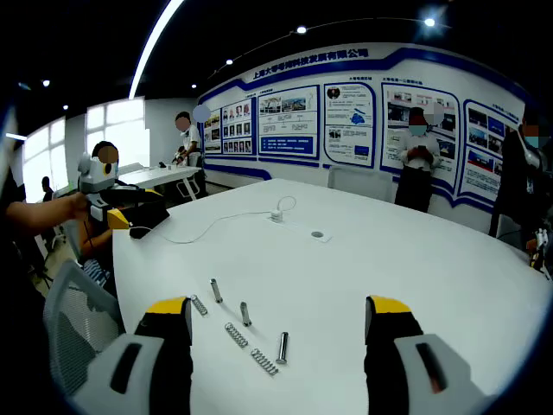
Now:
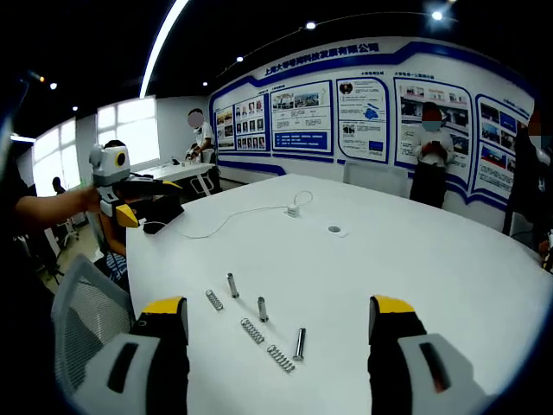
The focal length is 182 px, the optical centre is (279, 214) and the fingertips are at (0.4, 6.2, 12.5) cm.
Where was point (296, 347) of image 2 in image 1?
[279, 350]
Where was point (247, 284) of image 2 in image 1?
[231, 289]
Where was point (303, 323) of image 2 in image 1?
[286, 328]
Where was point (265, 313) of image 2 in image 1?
[248, 318]
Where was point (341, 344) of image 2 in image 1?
[325, 348]
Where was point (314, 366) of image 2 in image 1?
[298, 368]
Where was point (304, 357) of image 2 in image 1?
[287, 360]
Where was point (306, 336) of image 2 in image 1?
[289, 341]
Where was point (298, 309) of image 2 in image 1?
[281, 314]
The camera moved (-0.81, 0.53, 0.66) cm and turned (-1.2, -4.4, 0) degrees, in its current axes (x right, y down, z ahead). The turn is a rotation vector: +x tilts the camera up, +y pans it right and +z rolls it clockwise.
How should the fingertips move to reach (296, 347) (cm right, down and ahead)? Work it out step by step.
In image 1: (279, 350)
Lens distortion: too large to triangulate
Depth by eye ≈ 22.5 cm
Right of the camera ≈ 2.6 cm
Down from the camera ≈ 20.4 cm
From the fingertips = (right, down, depth) − fingertips = (2.6, 20.4, 22.5) − (0.4, 6.2, 12.5) = (2.2, 14.2, 10.0) cm
Between the fingers? no
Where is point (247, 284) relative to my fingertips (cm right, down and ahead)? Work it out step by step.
In image 1: (231, 289)
Lens distortion: small
Corrected for the turn = (231, 289) rotated by (1.2, 4.4, 0) degrees = (246, 283)
Parallax in x = 246 − 247 = -1 px, too small to triangulate
Depth by eye ≈ 36.7 cm
Right of the camera ≈ -6.9 cm
Down from the camera ≈ 15.2 cm
From the fingertips = (right, down, depth) − fingertips = (-6.9, 15.2, 36.7) − (0.4, 6.2, 12.5) = (-7.3, 9.0, 24.2) cm
Between the fingers? no
